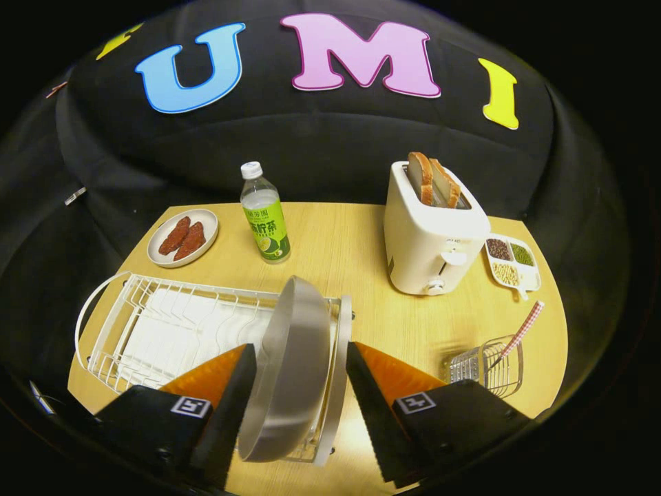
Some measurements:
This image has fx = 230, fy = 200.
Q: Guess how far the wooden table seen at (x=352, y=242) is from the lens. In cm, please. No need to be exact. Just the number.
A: 46
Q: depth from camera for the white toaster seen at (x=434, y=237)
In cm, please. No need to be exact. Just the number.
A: 25
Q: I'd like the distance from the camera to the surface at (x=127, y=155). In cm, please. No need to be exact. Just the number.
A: 44
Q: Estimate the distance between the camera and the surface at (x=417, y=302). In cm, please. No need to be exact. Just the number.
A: 35
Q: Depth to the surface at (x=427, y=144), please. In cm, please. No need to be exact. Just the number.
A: 48
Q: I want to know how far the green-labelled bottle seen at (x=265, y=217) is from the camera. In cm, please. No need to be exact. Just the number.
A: 33
